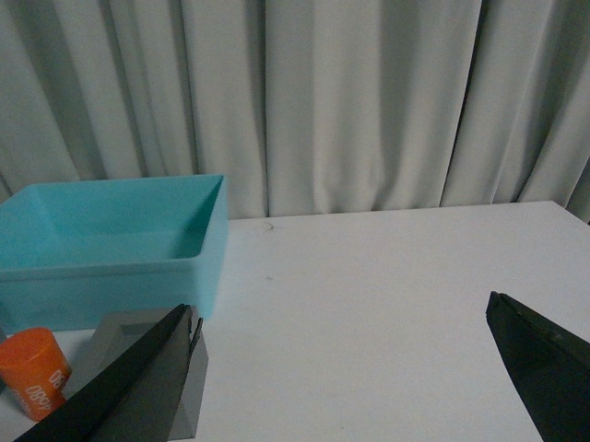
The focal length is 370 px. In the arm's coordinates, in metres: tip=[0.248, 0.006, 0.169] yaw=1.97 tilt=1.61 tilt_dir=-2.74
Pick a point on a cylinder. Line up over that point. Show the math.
Cylinder: pixel (36, 373)
Going straight down, the gripper lands: below the picture
Offset right in the picture ≈ -0.245 m
Offset up in the picture ≈ 0.146 m
Picture right, in the arm's axes = (cos(yaw), sin(yaw)) = (cos(1.97), sin(1.97)) = (-0.389, 0.921)
Picture up, in the arm's axes = (-sin(yaw), cos(yaw)) = (-0.921, -0.389)
Move = offset right × picture right + offset up × picture up = -0.245 × (-0.389, 0.921) + 0.146 × (-0.921, -0.389) = (-0.039, -0.282) m
Goal = tip + move = (0.248, 0.006) + (-0.039, -0.282) = (0.209, -0.276) m
Length of the move = √((-0.039)² + (-0.282)²) = 0.285 m
Lined up before the move (within 0.02 m)? 0.285 ≥ 0.02, so no
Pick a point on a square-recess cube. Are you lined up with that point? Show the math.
Square-recess cube: pixel (191, 398)
Going straight down, the gripper lands: below the picture
Offset right in the picture ≈ -0.112 m
Offset up in the picture ≈ 0.145 m
Picture right, in the arm's axes = (cos(yaw), sin(yaw)) = (cos(1.97), sin(1.97)) = (-0.389, 0.921)
Picture up, in the arm's axes = (-sin(yaw), cos(yaw)) = (-0.921, -0.389)
Move = offset right × picture right + offset up × picture up = -0.112 × (-0.389, 0.921) + 0.145 × (-0.921, -0.389) = (-0.090, -0.160) m
Goal = tip + move = (0.248, 0.006) + (-0.090, -0.160) = (0.158, -0.154) m
Length of the move = √((-0.090)² + (-0.160)²) = 0.184 m
Lined up (within 0.02 m)? 0.184 ≥ 0.02, so no
